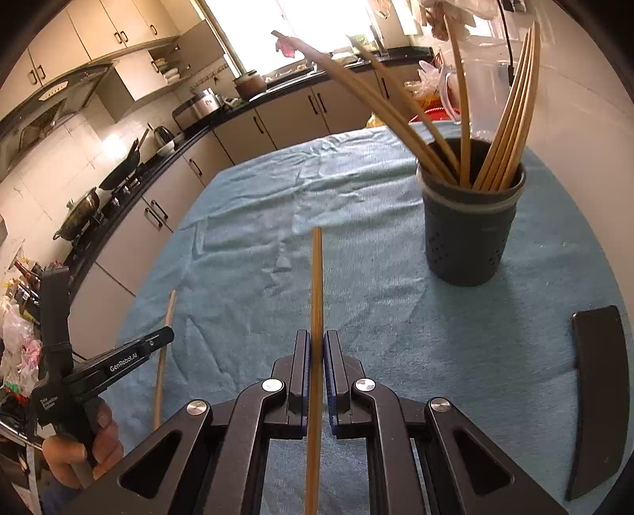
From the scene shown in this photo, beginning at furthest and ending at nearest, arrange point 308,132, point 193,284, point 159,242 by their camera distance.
1. point 308,132
2. point 159,242
3. point 193,284

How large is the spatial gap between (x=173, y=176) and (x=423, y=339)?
1.360 metres

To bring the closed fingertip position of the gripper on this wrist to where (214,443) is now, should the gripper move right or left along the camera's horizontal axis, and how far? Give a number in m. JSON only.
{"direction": "left", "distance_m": 0.030}

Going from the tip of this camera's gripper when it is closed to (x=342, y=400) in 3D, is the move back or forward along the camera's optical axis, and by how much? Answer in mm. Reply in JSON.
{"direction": "back", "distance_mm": 61}

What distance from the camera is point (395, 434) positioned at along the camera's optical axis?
0.050 m

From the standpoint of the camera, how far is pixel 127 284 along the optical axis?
0.832m

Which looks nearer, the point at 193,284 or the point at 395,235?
the point at 395,235

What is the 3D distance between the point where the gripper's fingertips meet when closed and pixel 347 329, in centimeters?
7.6

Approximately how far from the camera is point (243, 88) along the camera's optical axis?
133.8 cm

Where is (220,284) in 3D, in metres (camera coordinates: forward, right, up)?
(0.293, -0.116, -0.013)

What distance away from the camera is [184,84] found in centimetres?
142.0

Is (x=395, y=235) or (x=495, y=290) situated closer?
(x=495, y=290)

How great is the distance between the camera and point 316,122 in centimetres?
123.8

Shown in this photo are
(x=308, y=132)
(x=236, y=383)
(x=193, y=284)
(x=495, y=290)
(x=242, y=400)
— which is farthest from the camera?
(x=308, y=132)

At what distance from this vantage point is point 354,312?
206 millimetres

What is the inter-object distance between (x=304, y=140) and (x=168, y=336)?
56.74 inches

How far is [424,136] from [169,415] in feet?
1.819

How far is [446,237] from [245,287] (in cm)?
21.4

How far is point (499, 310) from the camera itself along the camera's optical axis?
0.154m

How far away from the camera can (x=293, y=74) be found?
1.357 metres

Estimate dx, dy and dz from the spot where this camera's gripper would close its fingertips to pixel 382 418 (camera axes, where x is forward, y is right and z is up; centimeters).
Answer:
(-7.2, 1.8, -0.4)

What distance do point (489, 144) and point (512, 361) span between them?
0.546ft

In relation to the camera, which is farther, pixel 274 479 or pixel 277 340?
pixel 277 340

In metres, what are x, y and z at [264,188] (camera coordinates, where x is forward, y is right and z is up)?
(0.410, -0.085, 0.152)

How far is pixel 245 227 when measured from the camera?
35.0 centimetres

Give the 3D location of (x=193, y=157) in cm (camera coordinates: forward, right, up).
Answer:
(120.8, -70.6, 69.4)

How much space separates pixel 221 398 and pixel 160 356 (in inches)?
3.42
